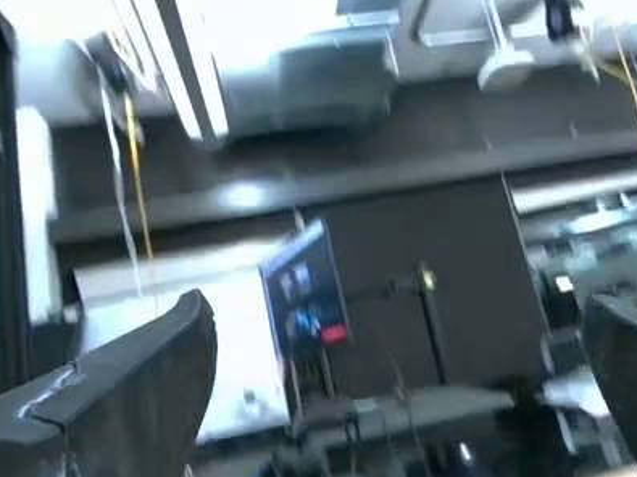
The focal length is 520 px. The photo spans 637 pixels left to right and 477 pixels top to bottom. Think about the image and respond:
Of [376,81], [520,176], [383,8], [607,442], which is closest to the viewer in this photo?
[607,442]

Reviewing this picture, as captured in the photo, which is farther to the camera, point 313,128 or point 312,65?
point 313,128

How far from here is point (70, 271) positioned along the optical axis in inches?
112.08

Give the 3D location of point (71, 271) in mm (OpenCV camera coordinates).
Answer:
(-1294, 173, 2847)

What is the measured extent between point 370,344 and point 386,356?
74 millimetres

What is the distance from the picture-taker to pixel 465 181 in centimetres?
299.3

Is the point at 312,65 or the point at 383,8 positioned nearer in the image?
the point at 383,8

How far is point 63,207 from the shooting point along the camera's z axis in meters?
2.918

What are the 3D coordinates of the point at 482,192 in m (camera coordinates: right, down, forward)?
(0.958, -0.266, 2.977)

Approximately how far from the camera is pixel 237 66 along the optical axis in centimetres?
254.2

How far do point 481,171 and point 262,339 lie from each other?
5.142ft

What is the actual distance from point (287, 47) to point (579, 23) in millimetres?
1570

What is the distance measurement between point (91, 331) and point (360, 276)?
55.82 inches

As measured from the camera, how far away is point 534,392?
2338 mm

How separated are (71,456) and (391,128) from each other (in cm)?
313.5

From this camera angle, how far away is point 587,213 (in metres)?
3.022

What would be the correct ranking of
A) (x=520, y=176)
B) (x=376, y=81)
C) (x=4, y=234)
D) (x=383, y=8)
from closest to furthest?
(x=4, y=234), (x=383, y=8), (x=376, y=81), (x=520, y=176)

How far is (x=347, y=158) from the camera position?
302.1cm

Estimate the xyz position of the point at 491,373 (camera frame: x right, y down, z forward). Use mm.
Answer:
(890, 692, 2644)

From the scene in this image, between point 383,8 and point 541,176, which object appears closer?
point 383,8

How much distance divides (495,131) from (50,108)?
2.491 meters

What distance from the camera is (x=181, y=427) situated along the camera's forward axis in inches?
3.59

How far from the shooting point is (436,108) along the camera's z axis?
3.132m
